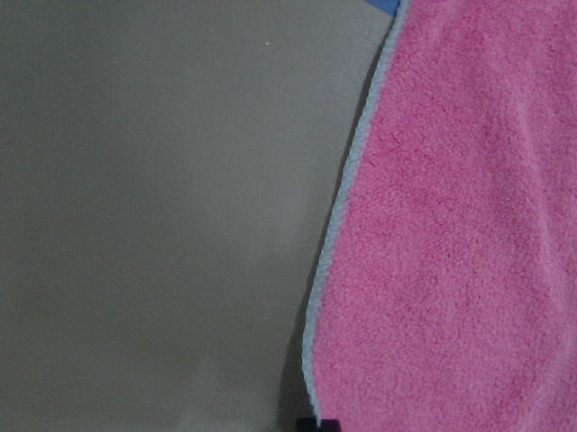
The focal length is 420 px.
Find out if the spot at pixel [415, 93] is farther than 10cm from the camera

yep

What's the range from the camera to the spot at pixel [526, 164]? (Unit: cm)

19.2cm

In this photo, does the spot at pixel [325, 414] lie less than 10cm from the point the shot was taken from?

nope

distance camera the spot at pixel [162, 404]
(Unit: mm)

151mm

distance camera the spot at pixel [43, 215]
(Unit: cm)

14.4cm

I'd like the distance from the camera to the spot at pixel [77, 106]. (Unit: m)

0.149m

